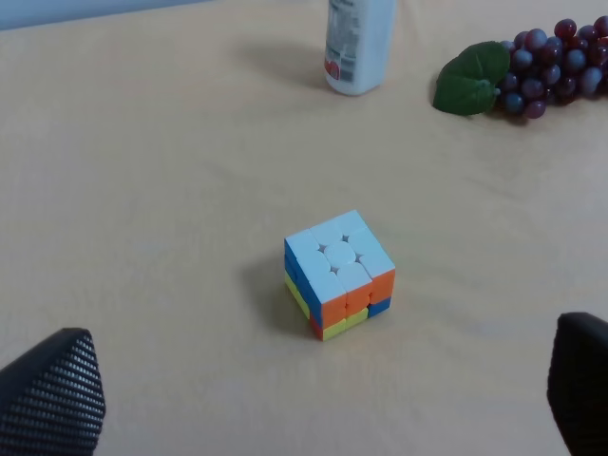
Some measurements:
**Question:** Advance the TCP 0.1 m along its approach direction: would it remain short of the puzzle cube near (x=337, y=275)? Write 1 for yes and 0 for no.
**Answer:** 1

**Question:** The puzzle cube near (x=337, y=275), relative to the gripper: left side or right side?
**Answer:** right

